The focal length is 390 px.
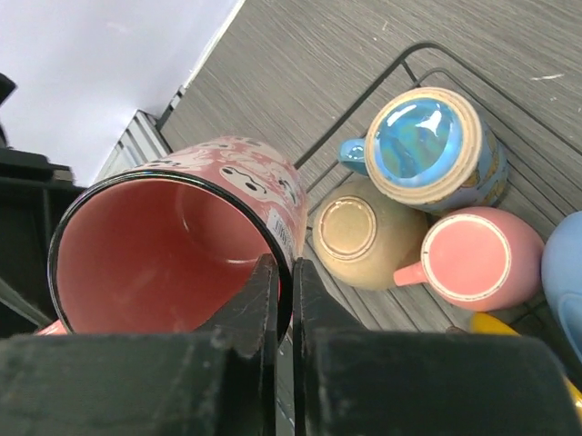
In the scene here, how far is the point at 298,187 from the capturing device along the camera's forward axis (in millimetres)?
171

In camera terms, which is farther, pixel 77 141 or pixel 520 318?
pixel 77 141

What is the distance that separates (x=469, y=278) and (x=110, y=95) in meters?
0.646

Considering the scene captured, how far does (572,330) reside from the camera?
0.813 feet

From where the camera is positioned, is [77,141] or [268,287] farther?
[77,141]

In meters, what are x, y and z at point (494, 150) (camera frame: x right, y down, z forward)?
(0.148, -0.049, 0.284)

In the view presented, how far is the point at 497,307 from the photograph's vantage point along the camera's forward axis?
0.850 feet

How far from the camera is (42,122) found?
64.1 centimetres

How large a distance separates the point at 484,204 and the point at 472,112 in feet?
0.311

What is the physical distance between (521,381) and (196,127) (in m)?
0.640

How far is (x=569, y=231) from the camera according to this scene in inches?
8.64

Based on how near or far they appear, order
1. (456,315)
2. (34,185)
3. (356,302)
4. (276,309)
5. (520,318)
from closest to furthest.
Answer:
1. (276,309)
2. (34,185)
3. (520,318)
4. (456,315)
5. (356,302)

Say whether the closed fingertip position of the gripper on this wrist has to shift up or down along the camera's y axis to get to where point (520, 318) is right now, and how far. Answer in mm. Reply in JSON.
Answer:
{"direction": "down", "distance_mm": 71}

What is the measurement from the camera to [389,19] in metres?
0.453

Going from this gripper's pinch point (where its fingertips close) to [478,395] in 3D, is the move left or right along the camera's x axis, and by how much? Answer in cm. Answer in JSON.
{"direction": "right", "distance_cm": 1.6}

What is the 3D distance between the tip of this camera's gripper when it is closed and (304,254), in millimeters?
332

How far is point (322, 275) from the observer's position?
46.2 centimetres

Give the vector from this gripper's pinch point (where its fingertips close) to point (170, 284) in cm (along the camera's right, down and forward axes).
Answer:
(-5.2, 1.3, 2.7)

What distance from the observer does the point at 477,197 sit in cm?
29.4

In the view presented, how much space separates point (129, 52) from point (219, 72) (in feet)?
0.519

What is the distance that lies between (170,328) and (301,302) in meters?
0.093

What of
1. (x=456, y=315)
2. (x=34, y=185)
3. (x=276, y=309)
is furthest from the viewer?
(x=456, y=315)

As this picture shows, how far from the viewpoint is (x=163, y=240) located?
0.179 meters

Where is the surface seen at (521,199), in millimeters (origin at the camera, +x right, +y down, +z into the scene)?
(209, -17, 353)

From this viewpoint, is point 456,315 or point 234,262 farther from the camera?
point 456,315

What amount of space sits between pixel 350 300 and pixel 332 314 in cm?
36.3

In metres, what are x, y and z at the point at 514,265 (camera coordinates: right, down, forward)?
(0.140, 0.030, 0.244)
